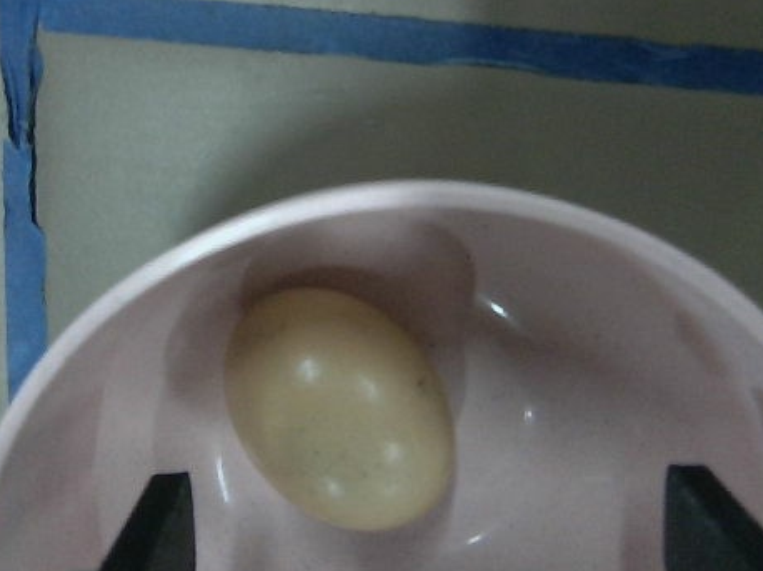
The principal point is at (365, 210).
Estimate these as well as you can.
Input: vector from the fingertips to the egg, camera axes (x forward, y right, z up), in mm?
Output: (0, -18, 20)
